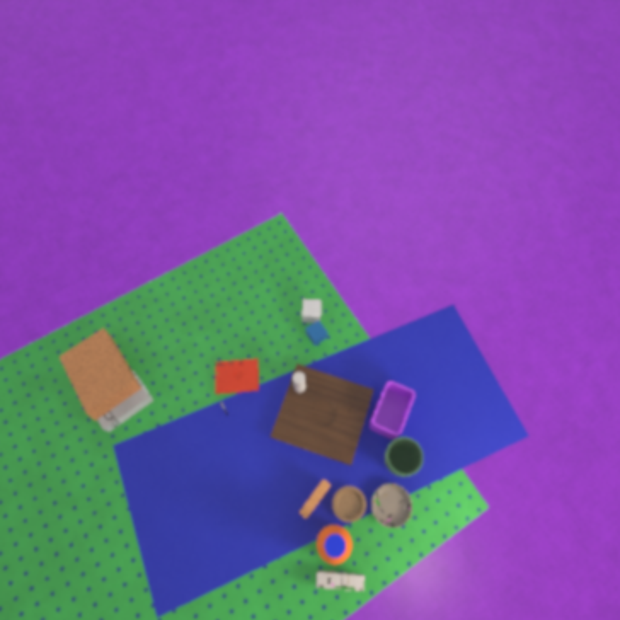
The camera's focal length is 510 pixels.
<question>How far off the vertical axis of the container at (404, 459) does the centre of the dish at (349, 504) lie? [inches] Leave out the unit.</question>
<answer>4.5</answer>
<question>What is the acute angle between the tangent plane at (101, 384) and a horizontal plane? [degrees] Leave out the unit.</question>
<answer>17</answer>
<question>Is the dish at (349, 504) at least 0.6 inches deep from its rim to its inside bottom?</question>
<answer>no</answer>
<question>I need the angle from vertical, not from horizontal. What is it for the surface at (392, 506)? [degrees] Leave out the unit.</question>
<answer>90</answer>
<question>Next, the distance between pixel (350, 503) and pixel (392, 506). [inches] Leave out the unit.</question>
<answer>2.8</answer>
